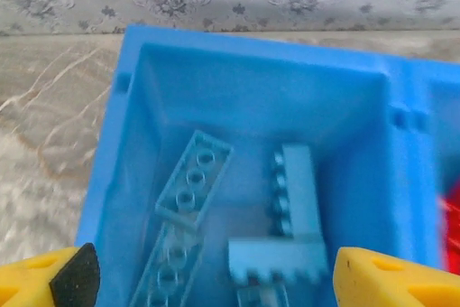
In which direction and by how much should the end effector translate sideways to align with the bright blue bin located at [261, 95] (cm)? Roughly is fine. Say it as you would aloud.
right three centimetres
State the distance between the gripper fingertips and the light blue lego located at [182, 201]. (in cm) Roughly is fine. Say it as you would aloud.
sixteen centimetres
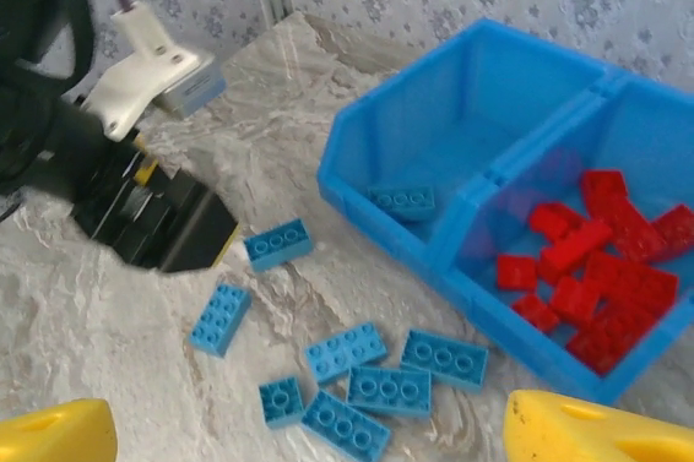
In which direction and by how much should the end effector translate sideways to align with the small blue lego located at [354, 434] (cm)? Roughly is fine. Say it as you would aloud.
right four centimetres
